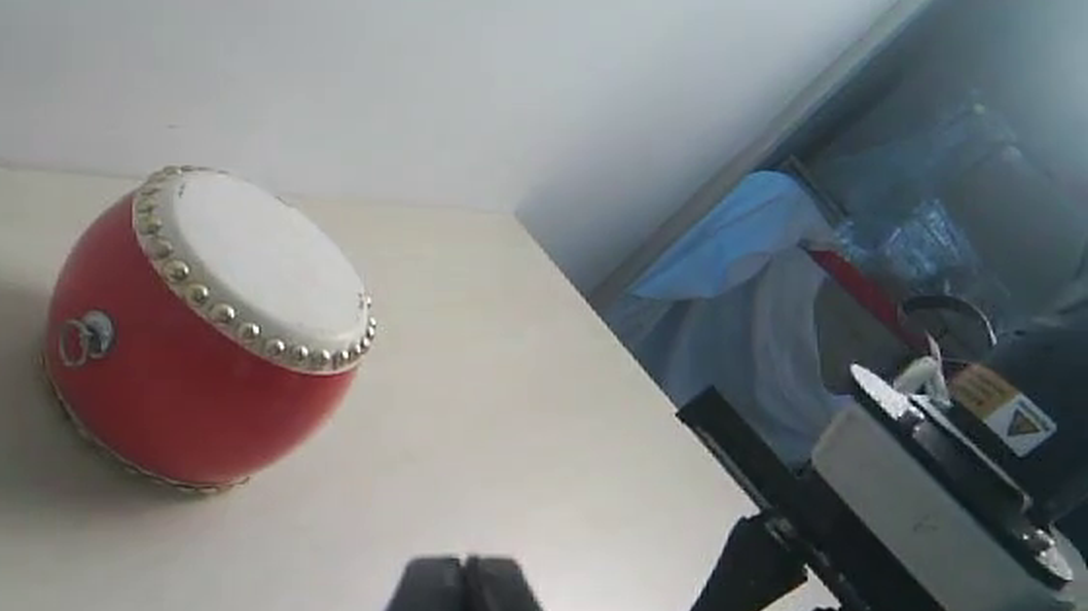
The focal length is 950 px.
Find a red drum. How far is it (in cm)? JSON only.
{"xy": [203, 337], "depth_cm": 38.7}
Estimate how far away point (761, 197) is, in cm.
156.0
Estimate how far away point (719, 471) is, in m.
0.965
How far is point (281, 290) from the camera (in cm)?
41.5
